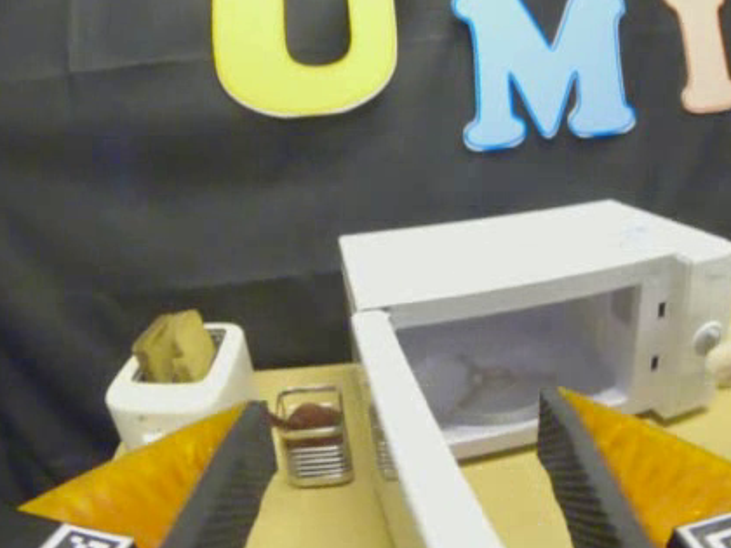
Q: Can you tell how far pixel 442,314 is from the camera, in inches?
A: approximately 20.6 in
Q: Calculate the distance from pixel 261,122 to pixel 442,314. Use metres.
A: approximately 0.498 m
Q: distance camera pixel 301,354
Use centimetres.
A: approximately 95.3 cm
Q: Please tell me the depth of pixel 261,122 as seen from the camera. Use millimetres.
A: approximately 832 mm
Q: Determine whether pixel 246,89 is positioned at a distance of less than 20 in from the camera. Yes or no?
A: no
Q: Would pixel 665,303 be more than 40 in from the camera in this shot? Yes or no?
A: no
